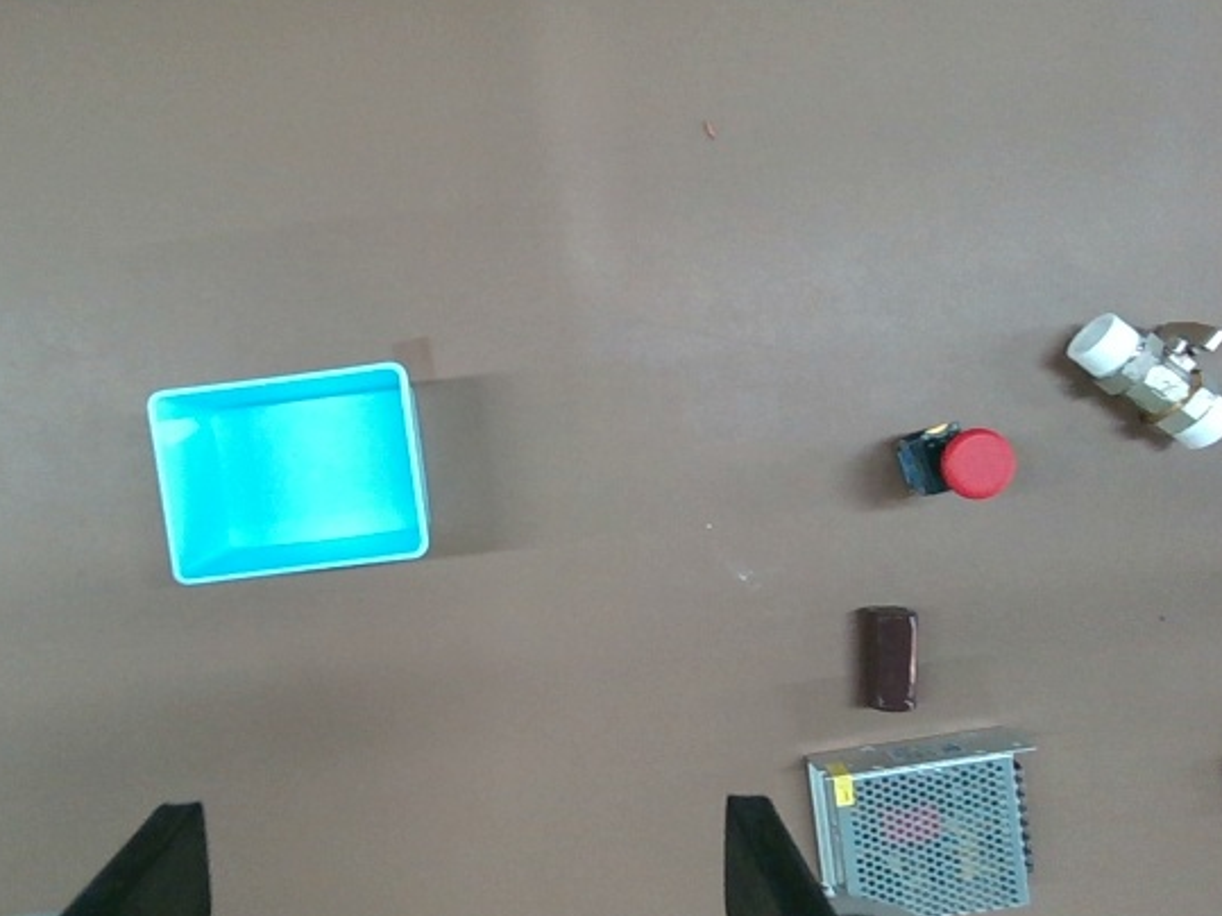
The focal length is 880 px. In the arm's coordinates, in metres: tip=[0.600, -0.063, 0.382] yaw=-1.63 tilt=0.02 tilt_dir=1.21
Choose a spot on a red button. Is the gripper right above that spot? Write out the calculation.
Red button: at (980, 461)
Going straight down, the gripper lands at: (525, 536)
Offset right in the image ≈ 0.250 m
Offset up in the image ≈ 0.046 m
Image right, in the arm's axes = (cos(yaw), sin(yaw)) = (cos(-1.63), sin(-1.63)) = (-0.059, -0.998)
Image up, in the arm's axes = (-sin(yaw), cos(yaw)) = (0.998, -0.059)
Move = offset right × image right + offset up × image up = 0.250 × (-0.059, -0.998) + 0.046 × (0.998, -0.059) = (0.031, -0.252) m
New position = tip + move = (0.600, -0.063) + (0.031, -0.252) = (0.631, -0.315) m
Distance to move = √(0.031² + (-0.252)²) = 0.254 m
Lined up (within 0.02 m)? 0.254 ≥ 0.02, so no
